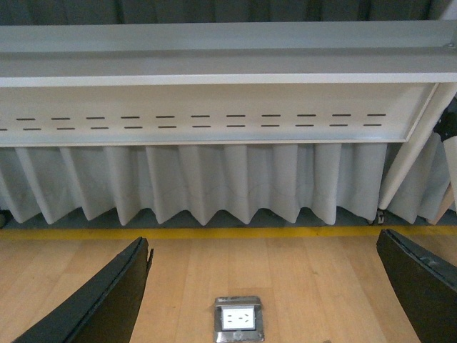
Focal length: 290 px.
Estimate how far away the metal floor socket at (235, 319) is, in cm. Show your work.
True size ≈ 11.2 cm
Opposite edges: (214, 320), (262, 318)
Size in pixels = √((262 − 214)² + (320 − 318)²) = 48 px
Distance = focal length × true size ÷ size in pixels = 290 × 11.2 ÷ 48 = 67.7 cm
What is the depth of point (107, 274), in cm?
7.9
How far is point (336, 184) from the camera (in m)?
0.836
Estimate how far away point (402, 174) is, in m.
0.793
